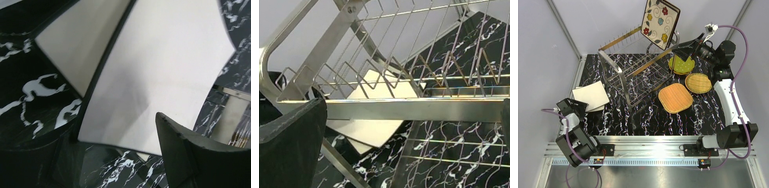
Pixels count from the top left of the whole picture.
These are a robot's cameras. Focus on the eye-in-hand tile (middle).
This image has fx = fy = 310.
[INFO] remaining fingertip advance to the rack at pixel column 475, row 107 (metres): 0.052
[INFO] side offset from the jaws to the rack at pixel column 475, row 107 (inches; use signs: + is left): -2.0
